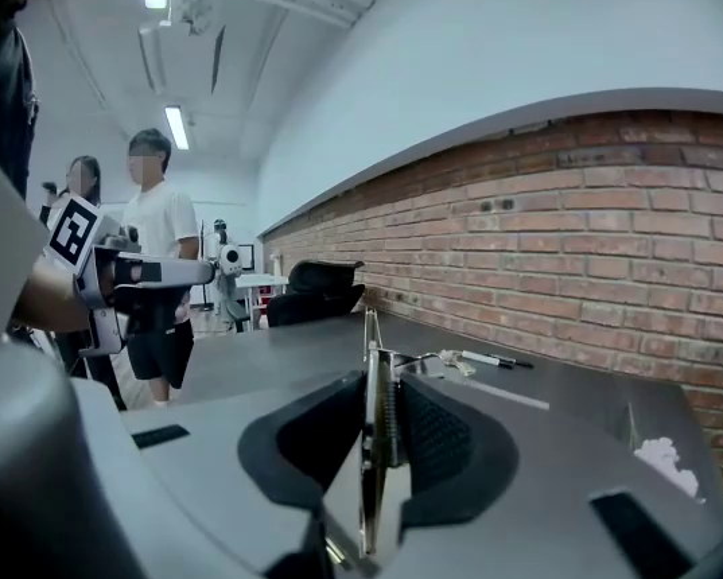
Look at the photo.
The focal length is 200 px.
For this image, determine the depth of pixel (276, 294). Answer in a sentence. Pixel (276, 294) has a depth from the camera of 211.5 cm.
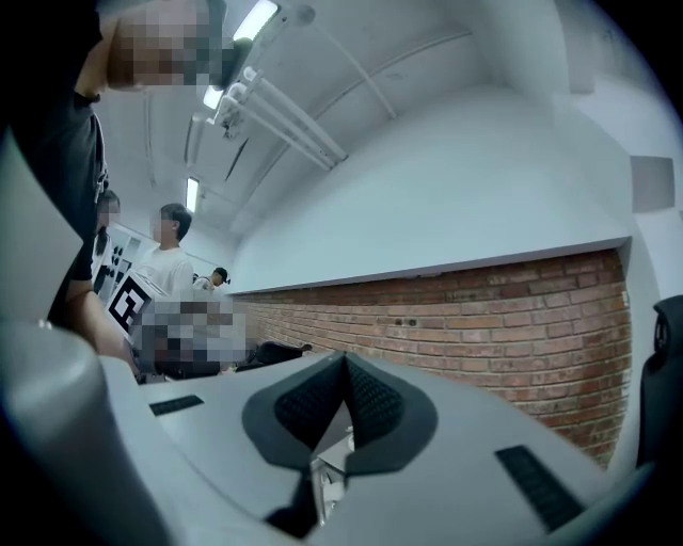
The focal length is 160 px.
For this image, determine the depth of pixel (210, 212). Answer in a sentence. Pixel (210, 212) has a depth from the camera of 302.7 cm.
